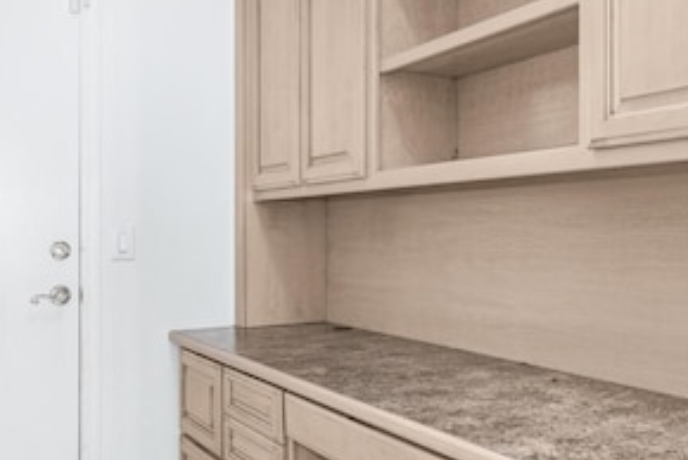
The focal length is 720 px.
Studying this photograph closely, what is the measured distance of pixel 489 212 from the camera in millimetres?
2194

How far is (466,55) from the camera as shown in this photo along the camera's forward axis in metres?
2.01

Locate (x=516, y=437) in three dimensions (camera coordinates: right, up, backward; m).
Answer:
(0.33, -0.40, -1.36)

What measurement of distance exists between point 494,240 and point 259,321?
1162 millimetres

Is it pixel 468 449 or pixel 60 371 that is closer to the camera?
pixel 468 449

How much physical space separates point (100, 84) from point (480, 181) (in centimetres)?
157

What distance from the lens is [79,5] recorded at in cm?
269

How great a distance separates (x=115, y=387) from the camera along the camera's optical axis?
2772 millimetres

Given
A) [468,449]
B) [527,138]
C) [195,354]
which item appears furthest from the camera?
[195,354]

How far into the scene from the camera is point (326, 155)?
7.90 ft

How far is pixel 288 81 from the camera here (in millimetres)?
2611

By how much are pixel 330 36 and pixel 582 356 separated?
128cm

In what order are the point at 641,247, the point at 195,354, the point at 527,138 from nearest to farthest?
the point at 641,247 < the point at 527,138 < the point at 195,354

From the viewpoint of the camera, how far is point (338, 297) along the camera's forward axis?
2980 mm

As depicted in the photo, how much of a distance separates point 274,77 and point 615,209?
143 cm

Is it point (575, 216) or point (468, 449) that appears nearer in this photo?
point (468, 449)

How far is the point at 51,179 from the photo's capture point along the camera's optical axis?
2.65m

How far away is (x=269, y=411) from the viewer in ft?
6.94

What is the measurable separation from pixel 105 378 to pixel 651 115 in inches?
86.2

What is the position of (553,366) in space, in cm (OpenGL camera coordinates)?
(58, -38, -196)

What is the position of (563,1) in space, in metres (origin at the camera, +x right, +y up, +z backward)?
(0.48, 0.50, -1.54)

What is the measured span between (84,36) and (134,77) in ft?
0.72

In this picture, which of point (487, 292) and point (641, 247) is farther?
point (487, 292)
